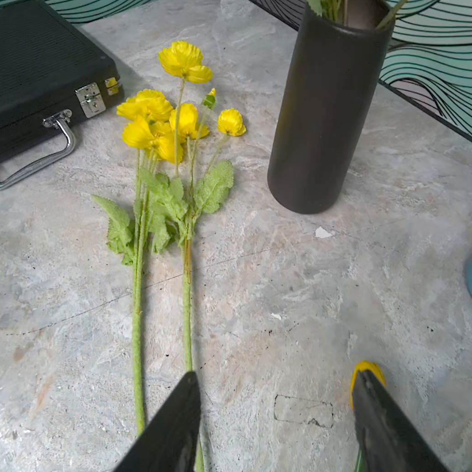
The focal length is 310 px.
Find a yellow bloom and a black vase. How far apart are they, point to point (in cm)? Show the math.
Yellow bloom: at (180, 57), depth ≈ 39.6 cm
Black vase: at (337, 59), depth ≈ 24.2 cm
Gap across the image ≈ 18.7 cm
Depth gap = 39.6 - 24.2 = 15.4 cm
Straight-line distance = √(gap across the image² + depth gap²) = √(18.7² + 15.4²) = 24.2 cm
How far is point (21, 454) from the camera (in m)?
0.24
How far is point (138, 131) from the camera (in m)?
0.38
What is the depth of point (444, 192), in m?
0.45
